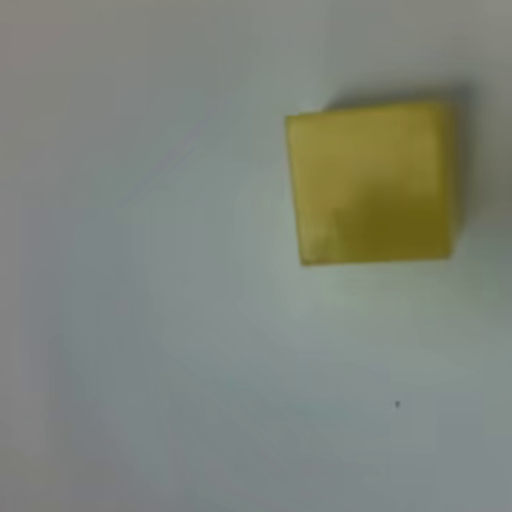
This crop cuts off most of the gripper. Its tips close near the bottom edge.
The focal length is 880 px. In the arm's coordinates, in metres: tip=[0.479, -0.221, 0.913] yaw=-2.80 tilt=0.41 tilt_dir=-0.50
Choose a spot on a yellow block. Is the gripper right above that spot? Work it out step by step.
Yellow block: at (372, 183)
Where the gripper would land: (437, 321)
Offset right in the picture ≈ -0.014 m
Offset up in the picture ≈ 0.043 m
Picture right, in the arm's axes = (cos(yaw), sin(yaw)) = (cos(-2.80), sin(-2.80)) = (-0.942, -0.335)
Picture up, in the arm's axes = (-sin(yaw), cos(yaw)) = (0.335, -0.942)
Move = offset right × picture right + offset up × picture up = -0.014 × (-0.942, -0.335) + 0.043 × (0.335, -0.942) = (0.028, -0.036) m
New position = tip + move = (0.479, -0.221) + (0.028, -0.036) = (0.507, -0.257) m
Distance to move = √(0.028² + (-0.036)²) = 0.046 m
Lined up (within 0.02 m)? 0.046 ≥ 0.02, so no
